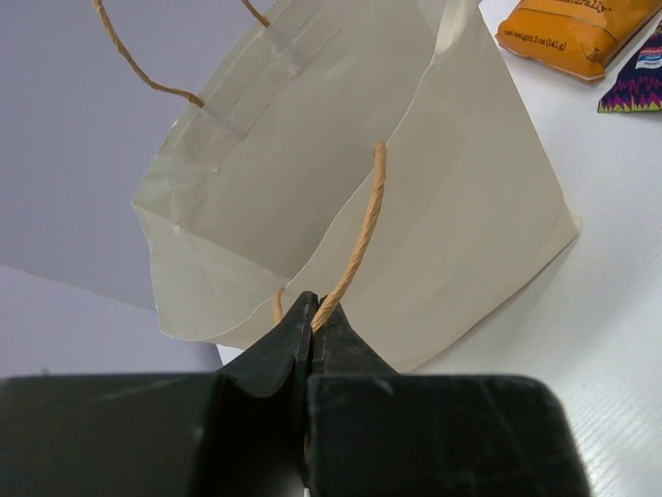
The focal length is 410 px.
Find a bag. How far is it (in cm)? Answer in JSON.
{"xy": [341, 176], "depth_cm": 37.7}
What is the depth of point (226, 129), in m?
0.313
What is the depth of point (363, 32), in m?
0.300
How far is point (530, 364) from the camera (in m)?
0.368
